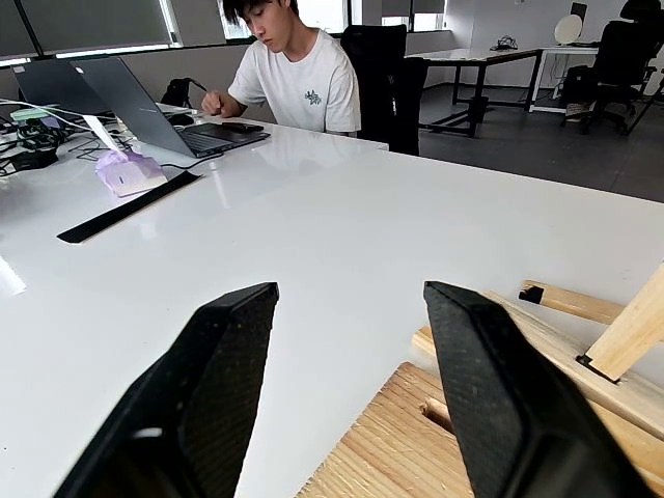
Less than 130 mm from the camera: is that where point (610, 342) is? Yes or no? no
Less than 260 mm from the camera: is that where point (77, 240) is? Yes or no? no
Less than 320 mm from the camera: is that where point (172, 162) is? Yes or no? no
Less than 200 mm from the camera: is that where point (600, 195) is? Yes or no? no
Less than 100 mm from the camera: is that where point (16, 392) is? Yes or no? no
